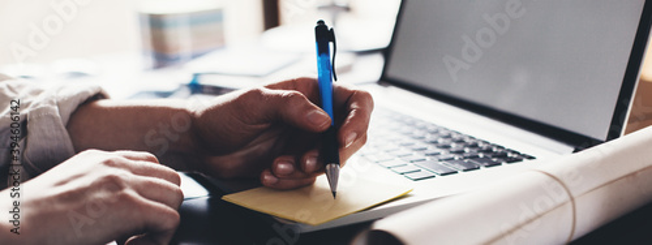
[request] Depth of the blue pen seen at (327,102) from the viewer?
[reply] The blue pen seen at (327,102) sits about 572 mm away.
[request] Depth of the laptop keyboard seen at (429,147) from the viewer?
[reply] The laptop keyboard seen at (429,147) sits about 602 mm away.
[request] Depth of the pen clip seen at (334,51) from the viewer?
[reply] The pen clip seen at (334,51) sits about 608 mm away.
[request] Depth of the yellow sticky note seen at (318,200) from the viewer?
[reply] The yellow sticky note seen at (318,200) sits about 496 mm away.
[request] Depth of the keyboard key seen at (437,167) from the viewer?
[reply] The keyboard key seen at (437,167) sits about 554 mm away.
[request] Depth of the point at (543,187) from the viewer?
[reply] The point at (543,187) sits about 394 mm away.
